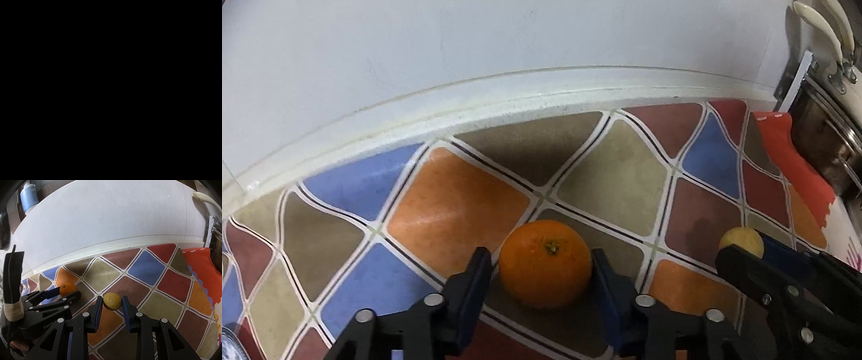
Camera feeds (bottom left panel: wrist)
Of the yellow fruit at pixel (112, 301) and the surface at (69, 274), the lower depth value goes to the yellow fruit at pixel (112, 301).
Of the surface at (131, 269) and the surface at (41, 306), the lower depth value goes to the surface at (41, 306).
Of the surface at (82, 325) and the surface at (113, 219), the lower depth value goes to the surface at (82, 325).
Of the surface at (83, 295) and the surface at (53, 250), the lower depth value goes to the surface at (83, 295).
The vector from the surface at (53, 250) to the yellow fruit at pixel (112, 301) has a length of 227 mm.
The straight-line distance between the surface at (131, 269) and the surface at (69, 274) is 162 mm.
